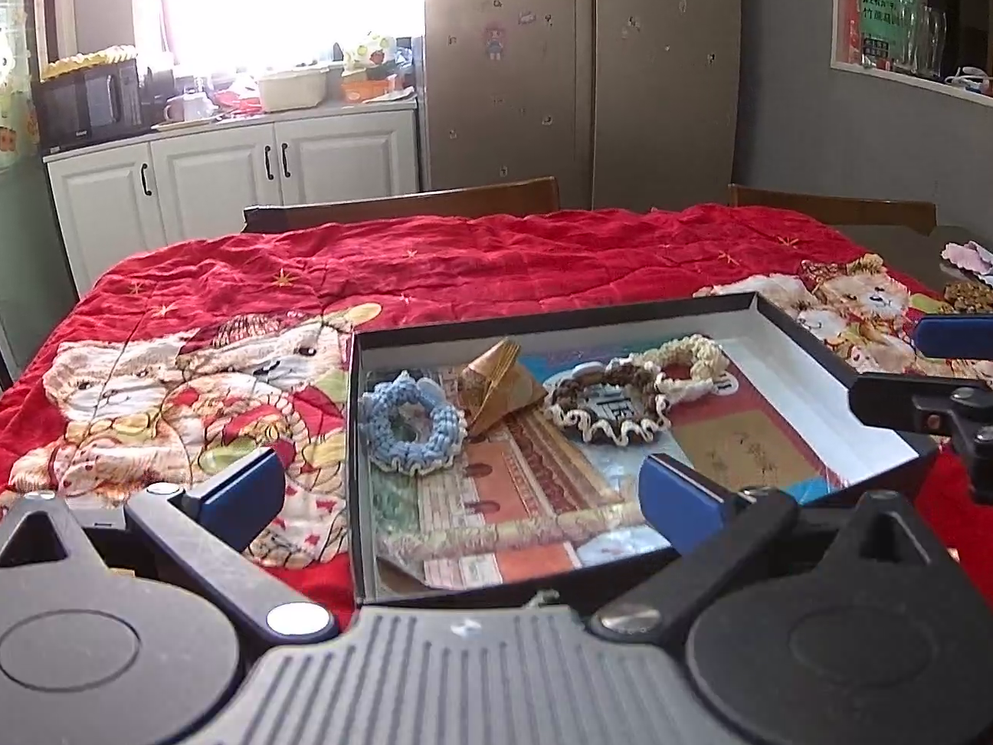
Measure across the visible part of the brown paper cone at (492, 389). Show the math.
Physical span ≈ 3.9 cm
Edges: (475, 359), (508, 416)
Span in pixels = sqrt((508 - 475)^2 + (416 - 359)^2) = 66 px
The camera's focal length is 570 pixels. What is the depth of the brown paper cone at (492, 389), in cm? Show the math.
Distance from the camera = focal length * physical span / span in pixels = 570 * 3.9 / 66 = 33.7 cm
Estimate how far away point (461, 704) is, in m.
0.046
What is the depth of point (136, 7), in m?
1.702
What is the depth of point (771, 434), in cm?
31.7
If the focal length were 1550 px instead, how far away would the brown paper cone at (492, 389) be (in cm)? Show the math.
Distance from the camera = focal length * physical span / span in pixels = 1550 * 3.9 / 66 = 91.6 cm
